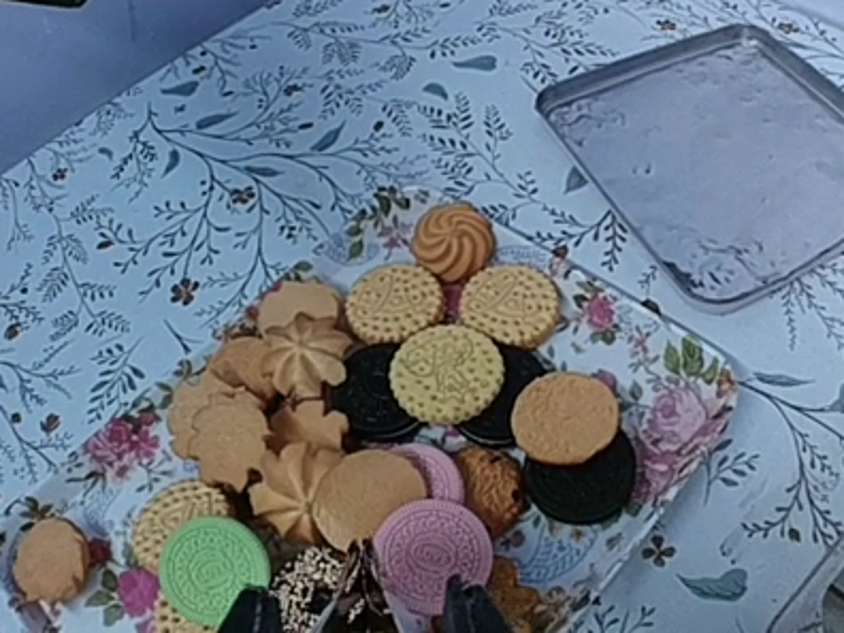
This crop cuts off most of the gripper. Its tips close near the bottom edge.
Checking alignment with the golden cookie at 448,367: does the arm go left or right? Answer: right
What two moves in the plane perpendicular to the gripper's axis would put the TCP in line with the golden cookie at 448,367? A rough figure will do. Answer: right: 4 centimeters, then down: 9 centimeters
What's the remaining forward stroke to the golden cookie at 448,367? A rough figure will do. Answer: 19 centimeters
